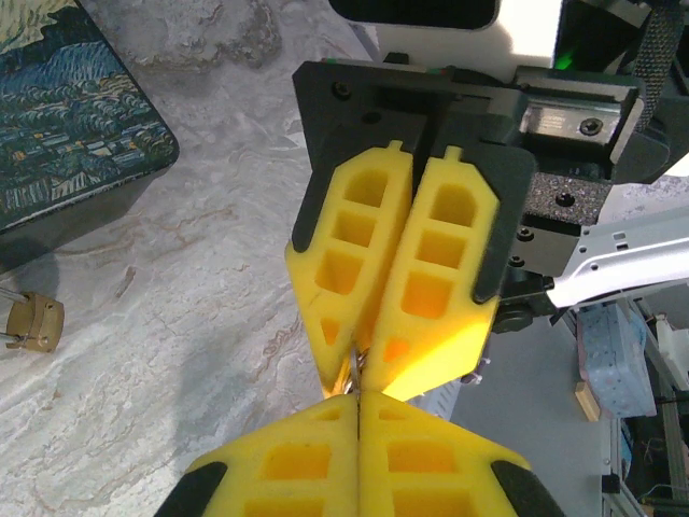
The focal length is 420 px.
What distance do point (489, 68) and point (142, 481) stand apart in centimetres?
28.2

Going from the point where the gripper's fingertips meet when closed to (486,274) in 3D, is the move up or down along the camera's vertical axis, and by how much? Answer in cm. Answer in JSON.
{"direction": "up", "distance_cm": 3.2}

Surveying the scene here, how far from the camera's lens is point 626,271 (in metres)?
0.35

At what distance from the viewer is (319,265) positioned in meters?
0.11

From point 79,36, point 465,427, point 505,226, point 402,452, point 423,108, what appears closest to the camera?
point 402,452

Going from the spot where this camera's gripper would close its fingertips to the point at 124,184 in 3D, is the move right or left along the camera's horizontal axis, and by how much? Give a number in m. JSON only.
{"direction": "left", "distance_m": 0.117}

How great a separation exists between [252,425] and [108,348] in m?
0.11

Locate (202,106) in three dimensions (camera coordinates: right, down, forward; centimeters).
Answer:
(-12.9, -13.5, 37.0)

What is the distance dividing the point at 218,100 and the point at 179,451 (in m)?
0.29

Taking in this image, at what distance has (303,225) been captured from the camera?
111 millimetres

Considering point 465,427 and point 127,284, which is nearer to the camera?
point 127,284

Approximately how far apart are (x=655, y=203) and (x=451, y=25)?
59.9cm

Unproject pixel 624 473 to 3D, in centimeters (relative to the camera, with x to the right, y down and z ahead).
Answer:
(49.9, 38.8, 75.8)

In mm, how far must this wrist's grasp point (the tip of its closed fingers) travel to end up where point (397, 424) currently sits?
21

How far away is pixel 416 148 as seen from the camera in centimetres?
11.4

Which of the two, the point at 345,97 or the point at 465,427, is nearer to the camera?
the point at 345,97

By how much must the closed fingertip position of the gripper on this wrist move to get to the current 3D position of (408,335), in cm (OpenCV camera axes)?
(1.2, -1.8, 0.4)

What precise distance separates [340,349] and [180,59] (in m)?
0.36

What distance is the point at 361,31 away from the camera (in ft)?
2.00

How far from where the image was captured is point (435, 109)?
0.12 metres

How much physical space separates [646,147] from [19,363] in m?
0.33

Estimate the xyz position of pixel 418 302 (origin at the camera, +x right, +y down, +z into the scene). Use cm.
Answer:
(1.7, 1.1, 10.6)

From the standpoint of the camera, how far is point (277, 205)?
1.290 ft

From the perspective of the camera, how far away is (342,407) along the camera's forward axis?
0.269 ft

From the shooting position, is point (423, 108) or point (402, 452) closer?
point (402, 452)

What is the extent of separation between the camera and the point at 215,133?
14.58 inches

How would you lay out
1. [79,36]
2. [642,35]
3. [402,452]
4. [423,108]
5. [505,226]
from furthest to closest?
[79,36] → [642,35] → [423,108] → [505,226] → [402,452]
